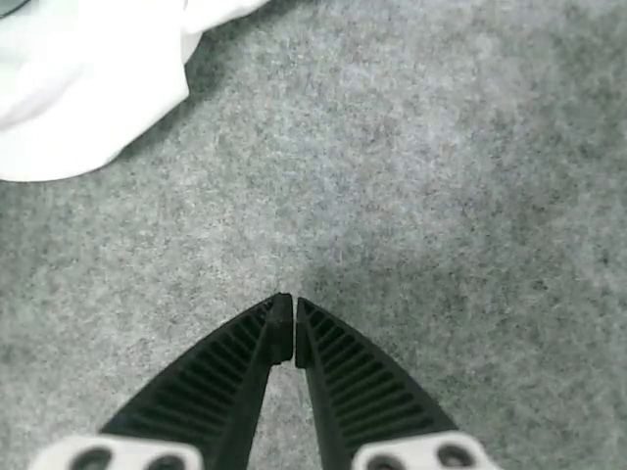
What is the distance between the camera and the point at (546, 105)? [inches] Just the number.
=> 5.4
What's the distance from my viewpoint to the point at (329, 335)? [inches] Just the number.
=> 4.3
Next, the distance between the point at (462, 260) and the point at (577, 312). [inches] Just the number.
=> 1.4
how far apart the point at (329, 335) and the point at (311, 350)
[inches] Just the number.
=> 0.2
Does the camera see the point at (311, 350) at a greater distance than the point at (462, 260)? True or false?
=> False
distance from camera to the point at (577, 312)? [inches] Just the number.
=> 5.1
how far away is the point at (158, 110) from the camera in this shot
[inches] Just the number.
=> 5.5
